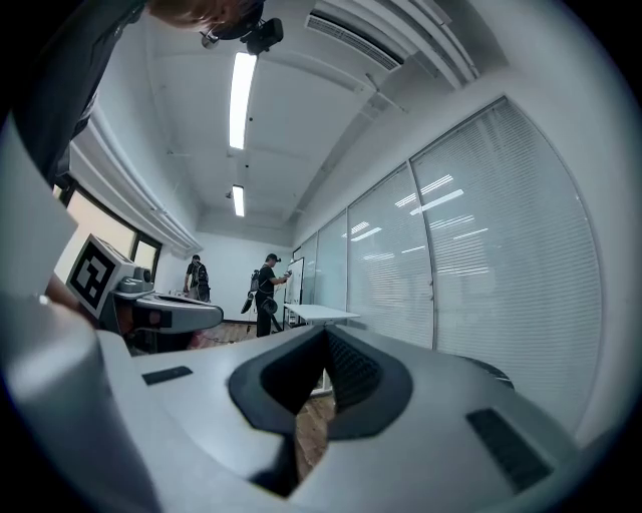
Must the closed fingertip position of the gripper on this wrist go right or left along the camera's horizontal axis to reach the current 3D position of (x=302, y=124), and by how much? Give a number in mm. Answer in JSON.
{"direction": "left", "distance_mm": 318}

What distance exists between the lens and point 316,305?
2.592 m

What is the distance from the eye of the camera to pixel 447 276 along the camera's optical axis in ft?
2.768

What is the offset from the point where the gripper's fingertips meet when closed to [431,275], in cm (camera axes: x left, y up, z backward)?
(-79.1, -11.6, -84.7)

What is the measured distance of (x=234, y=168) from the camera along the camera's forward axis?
2.515 metres

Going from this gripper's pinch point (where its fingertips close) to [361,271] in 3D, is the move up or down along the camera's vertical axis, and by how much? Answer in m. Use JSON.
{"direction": "down", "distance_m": 0.171}

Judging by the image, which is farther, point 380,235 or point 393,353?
point 380,235

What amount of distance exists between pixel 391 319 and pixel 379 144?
205.5 cm

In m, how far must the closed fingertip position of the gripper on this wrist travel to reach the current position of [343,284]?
1.945

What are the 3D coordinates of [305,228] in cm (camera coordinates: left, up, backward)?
(48.8, 59.7, -385.3)

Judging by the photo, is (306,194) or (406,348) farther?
(306,194)

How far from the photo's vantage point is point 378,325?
1.313 metres

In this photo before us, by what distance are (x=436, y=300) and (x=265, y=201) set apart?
407.8 cm

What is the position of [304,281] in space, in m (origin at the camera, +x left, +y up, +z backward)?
(0.452, -0.669, -3.379)

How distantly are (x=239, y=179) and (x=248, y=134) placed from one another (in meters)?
1.141

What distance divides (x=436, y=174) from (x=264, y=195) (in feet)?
11.775

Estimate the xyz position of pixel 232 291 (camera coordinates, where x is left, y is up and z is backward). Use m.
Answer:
(2.444, -1.045, -3.566)

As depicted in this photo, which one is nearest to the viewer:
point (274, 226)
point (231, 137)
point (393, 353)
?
point (393, 353)

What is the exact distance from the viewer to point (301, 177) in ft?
9.706

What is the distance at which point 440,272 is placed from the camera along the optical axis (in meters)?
0.897

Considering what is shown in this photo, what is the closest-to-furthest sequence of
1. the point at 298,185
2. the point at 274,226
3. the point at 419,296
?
1. the point at 419,296
2. the point at 298,185
3. the point at 274,226

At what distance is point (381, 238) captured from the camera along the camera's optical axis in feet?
4.926

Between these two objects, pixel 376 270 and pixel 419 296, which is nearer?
pixel 419 296

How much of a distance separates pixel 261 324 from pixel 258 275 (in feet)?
3.126

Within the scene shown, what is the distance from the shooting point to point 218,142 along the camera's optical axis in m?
1.907

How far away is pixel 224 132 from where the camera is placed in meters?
1.755

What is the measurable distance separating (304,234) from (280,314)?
220.0 cm
